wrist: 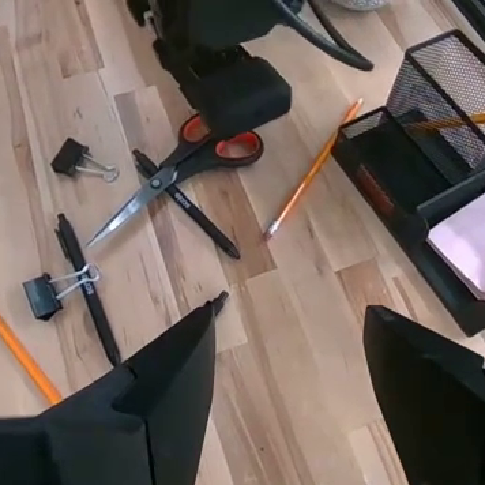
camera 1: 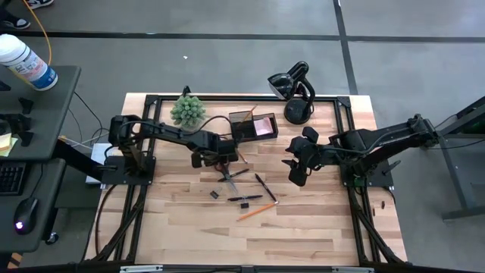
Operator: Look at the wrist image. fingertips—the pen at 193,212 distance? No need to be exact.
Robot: 282 mm
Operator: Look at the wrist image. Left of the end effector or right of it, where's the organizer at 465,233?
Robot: Right
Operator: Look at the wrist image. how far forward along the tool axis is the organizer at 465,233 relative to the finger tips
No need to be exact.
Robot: 251 mm
